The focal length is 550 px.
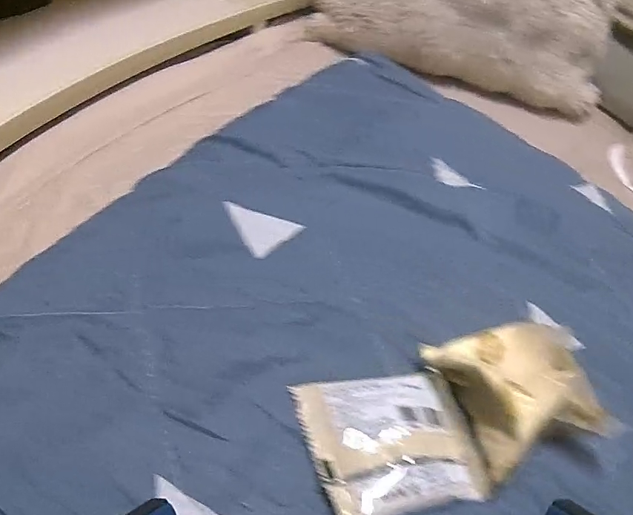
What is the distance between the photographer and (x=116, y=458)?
186mm

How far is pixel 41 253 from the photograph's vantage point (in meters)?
0.246

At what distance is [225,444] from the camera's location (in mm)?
204

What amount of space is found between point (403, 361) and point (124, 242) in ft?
0.491

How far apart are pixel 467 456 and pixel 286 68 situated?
353 mm

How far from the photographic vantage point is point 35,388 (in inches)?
7.69

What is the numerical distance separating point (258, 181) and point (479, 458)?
0.644 feet

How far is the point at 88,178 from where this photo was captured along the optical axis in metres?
0.300

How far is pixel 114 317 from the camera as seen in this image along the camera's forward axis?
232 mm

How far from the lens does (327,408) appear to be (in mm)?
223

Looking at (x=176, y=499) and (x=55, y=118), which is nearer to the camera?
(x=176, y=499)

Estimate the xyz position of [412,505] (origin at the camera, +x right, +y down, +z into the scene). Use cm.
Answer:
(3.8, 9.8, 20.0)

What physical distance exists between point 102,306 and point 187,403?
0.062 m

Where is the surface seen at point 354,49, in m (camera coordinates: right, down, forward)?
(0.033, -0.203, 0.508)

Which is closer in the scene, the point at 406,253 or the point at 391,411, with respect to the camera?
the point at 391,411

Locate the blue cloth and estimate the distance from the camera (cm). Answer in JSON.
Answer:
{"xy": [138, 353], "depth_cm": 22.2}

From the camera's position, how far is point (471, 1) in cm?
47.7

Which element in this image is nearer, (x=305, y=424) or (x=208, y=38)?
(x=305, y=424)
